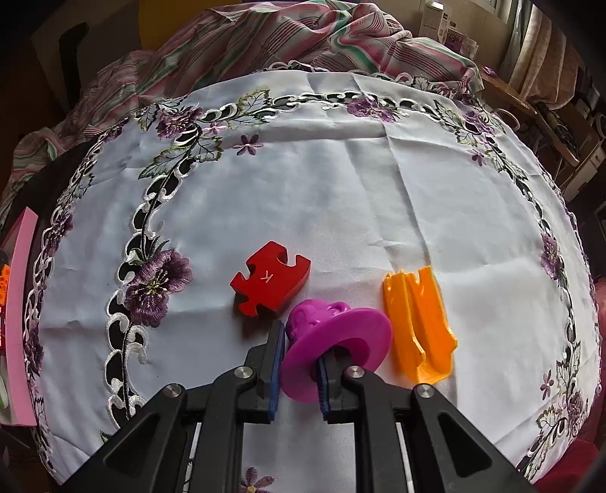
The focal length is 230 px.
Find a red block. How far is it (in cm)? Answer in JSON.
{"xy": [272, 283], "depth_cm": 13.0}
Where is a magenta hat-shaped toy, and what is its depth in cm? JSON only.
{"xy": [318, 325], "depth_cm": 8.8}
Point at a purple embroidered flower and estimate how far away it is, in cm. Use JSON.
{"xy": [165, 274], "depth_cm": 14.6}
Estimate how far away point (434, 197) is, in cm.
17.1
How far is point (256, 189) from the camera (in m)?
0.17
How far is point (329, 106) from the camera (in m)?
0.22
